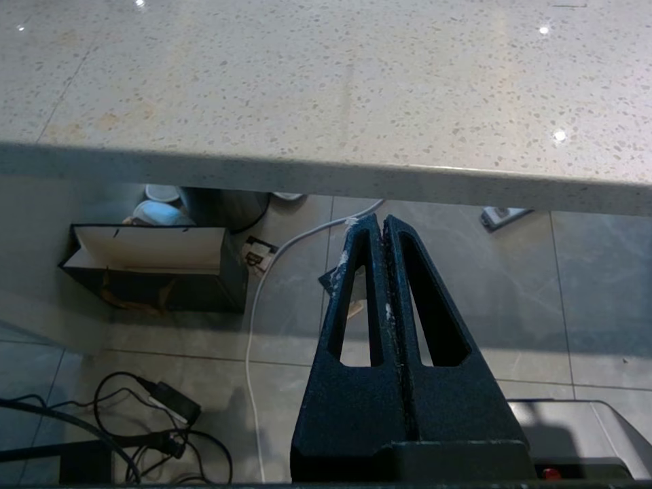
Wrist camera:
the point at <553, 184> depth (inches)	11
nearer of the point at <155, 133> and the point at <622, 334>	point at <155, 133>
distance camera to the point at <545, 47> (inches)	12
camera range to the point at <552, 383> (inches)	39
